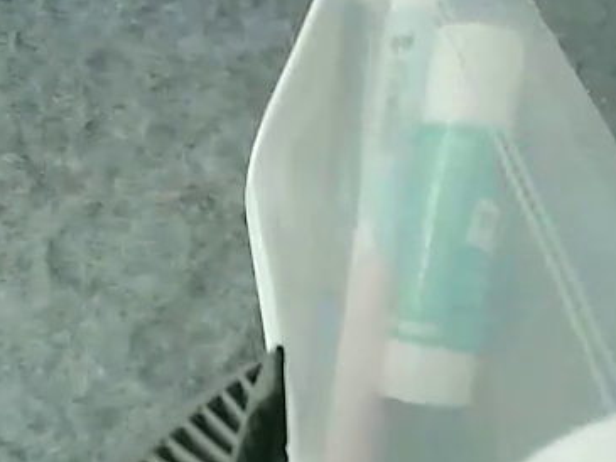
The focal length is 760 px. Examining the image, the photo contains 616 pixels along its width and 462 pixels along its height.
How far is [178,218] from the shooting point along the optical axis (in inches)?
10.74

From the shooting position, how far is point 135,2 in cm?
30.2

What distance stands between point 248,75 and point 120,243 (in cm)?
7.7

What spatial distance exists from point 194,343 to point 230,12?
0.12 m

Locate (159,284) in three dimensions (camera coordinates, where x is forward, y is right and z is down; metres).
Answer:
(0.266, -0.051, 0.018)

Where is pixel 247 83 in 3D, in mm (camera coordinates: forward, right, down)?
(286, -22, -54)

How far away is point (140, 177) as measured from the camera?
279mm

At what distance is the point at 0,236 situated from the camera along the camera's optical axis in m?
0.28

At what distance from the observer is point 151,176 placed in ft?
0.92

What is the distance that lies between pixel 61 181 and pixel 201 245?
5.7 cm

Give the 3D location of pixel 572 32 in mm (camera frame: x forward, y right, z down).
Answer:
(275, 96, -72)

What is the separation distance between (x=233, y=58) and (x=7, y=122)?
3.38 inches

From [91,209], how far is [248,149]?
2.33 inches

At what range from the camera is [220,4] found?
29.7 cm

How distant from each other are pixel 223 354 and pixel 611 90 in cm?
16.4

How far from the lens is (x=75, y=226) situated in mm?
277

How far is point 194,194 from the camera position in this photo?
27.5 centimetres

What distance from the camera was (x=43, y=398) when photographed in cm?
26.0
